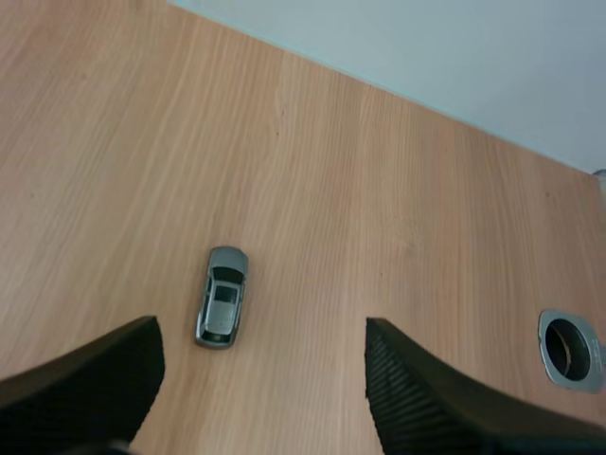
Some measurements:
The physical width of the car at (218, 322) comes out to 2.5 cm.
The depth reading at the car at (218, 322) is 22.3 cm.
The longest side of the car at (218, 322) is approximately 6.6 cm.
